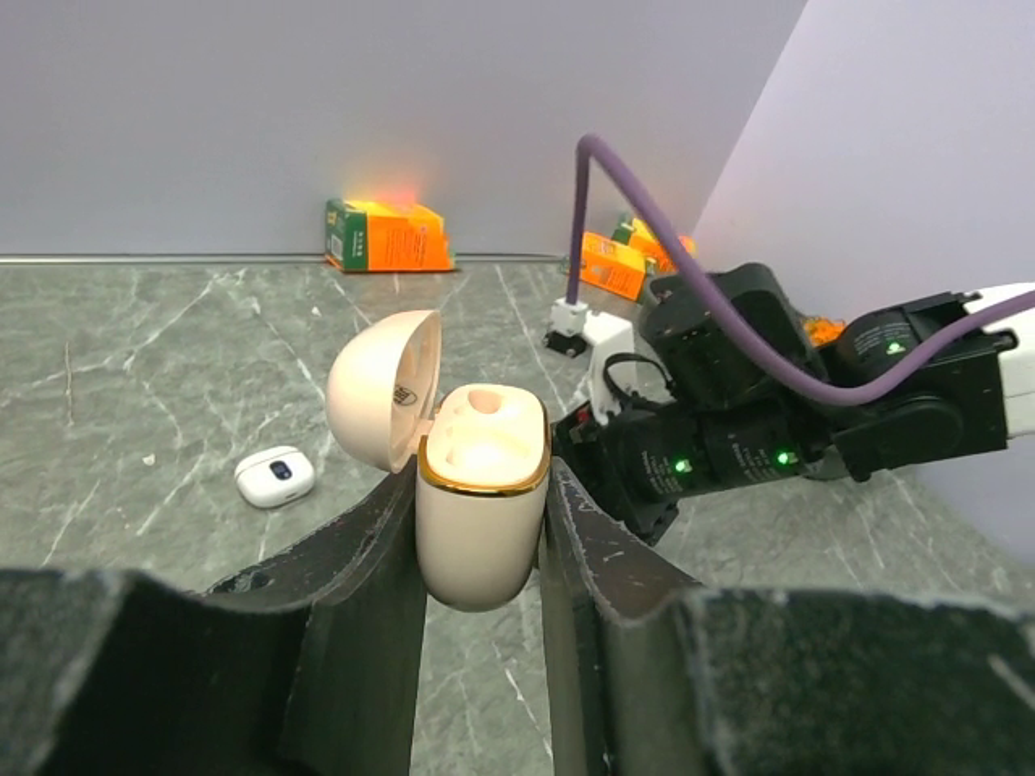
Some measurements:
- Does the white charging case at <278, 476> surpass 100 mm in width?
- no
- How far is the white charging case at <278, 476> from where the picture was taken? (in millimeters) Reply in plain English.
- The camera sees the white charging case at <278, 476> at a depth of 460 mm.
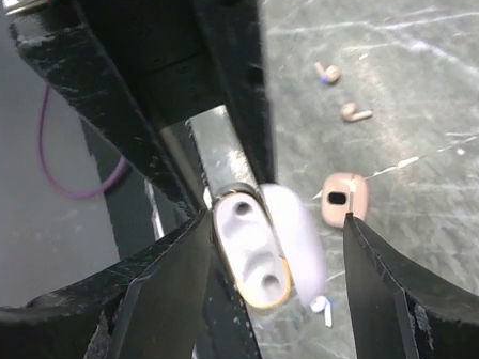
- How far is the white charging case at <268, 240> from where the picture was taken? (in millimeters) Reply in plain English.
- The camera sees the white charging case at <268, 240> at a depth of 172 mm.
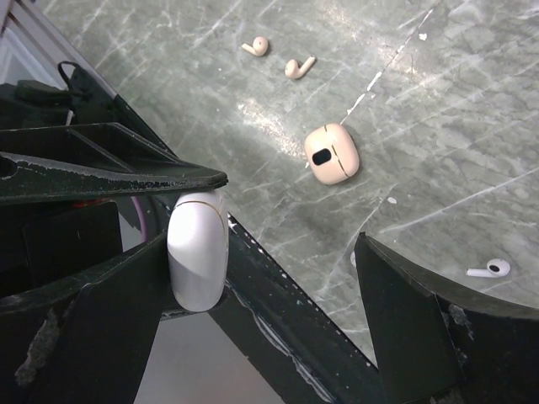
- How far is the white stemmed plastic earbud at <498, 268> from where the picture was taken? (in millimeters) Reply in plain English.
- The camera sees the white stemmed plastic earbud at <498, 268> at a depth of 262 mm.
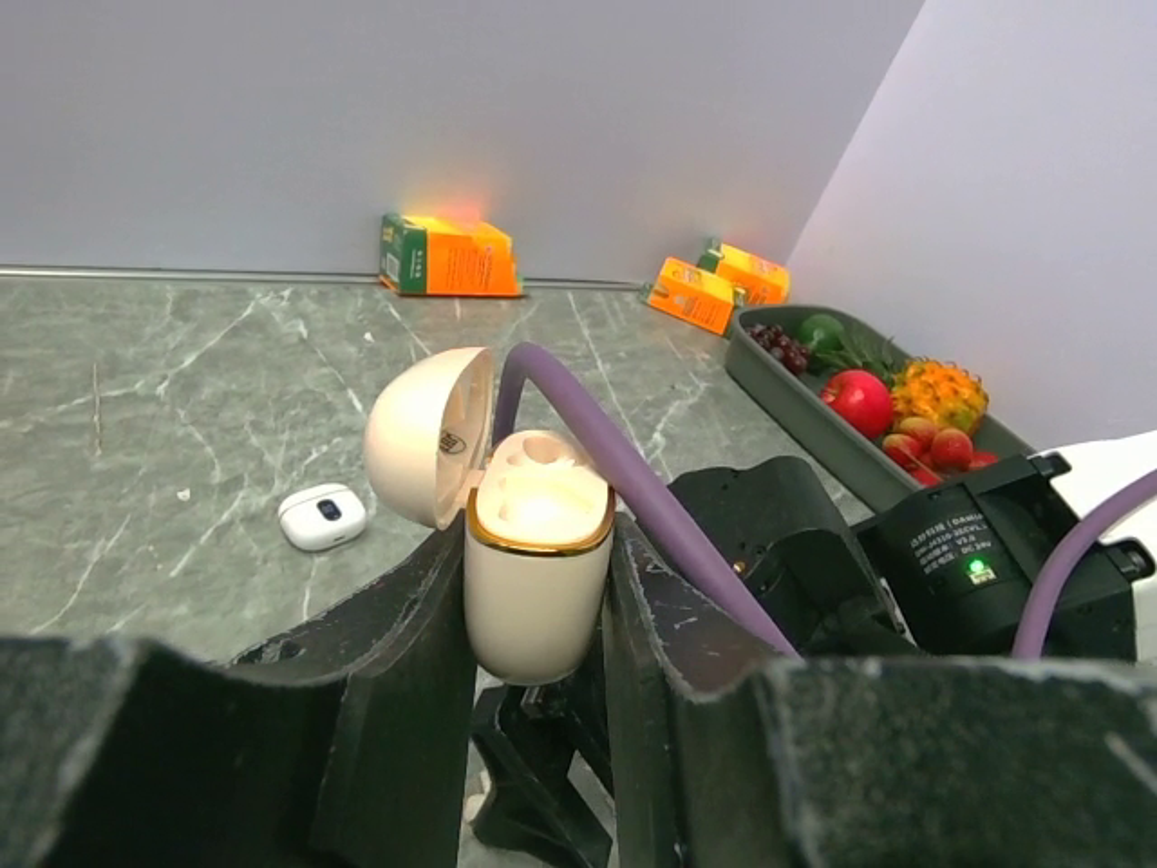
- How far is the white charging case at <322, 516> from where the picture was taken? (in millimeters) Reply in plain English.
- The camera sees the white charging case at <322, 516> at a depth of 463 mm.
